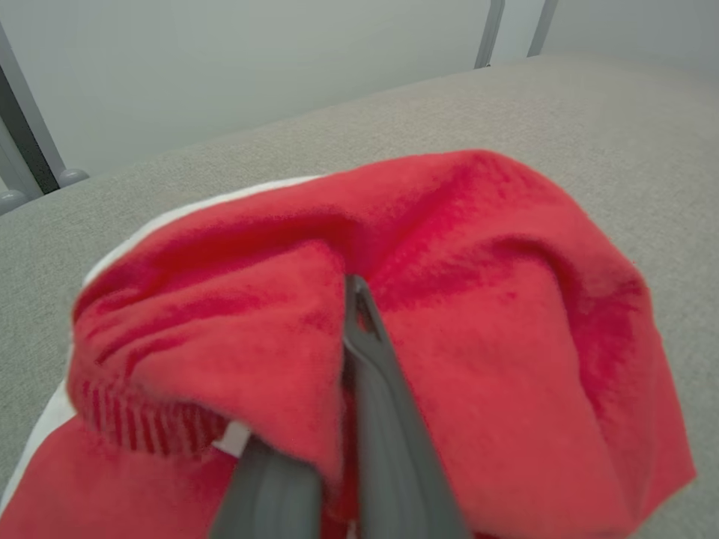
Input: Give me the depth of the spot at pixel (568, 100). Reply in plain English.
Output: The camera depth at the spot at pixel (568, 100) is 41.3 cm.
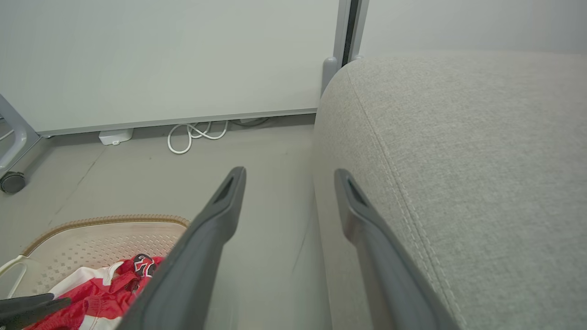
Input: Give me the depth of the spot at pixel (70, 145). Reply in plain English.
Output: The camera depth at the spot at pixel (70, 145) is 73.1 cm.
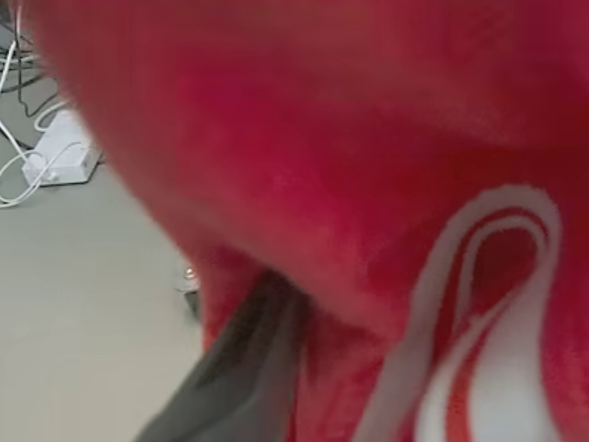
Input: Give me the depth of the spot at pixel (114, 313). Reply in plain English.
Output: The camera depth at the spot at pixel (114, 313) is 93.9 cm.
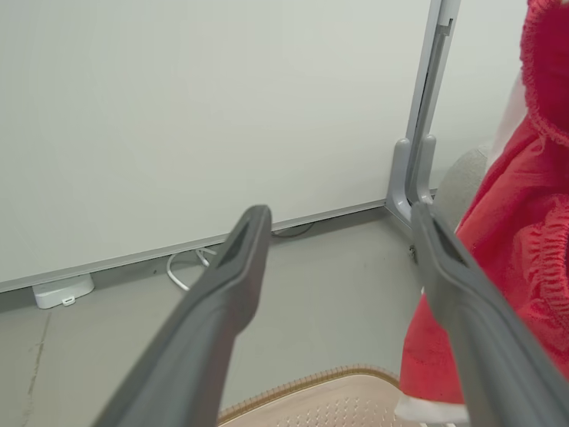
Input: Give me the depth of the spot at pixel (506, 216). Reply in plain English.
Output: The camera depth at the spot at pixel (506, 216) is 17.3 cm.
